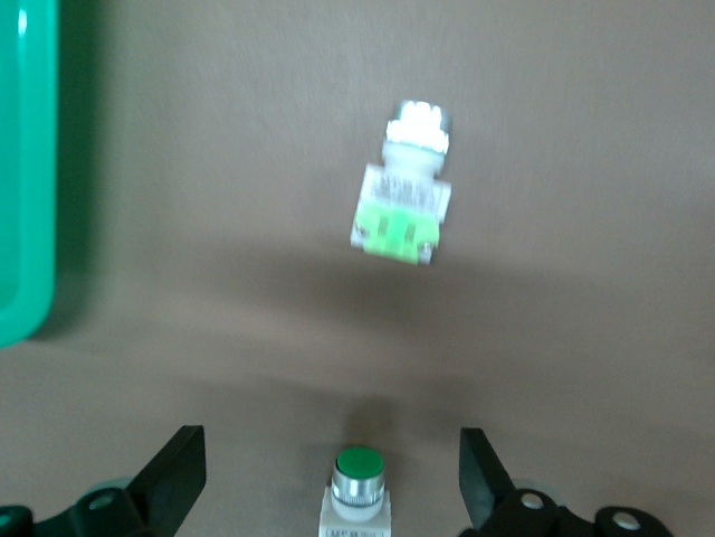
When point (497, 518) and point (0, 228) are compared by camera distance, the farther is point (0, 228).
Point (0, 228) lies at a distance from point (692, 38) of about 33 cm.
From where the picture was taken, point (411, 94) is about 19 cm away.
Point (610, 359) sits 22 cm from the camera.
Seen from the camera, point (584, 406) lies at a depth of 23 cm.
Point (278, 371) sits 23 cm from the camera.
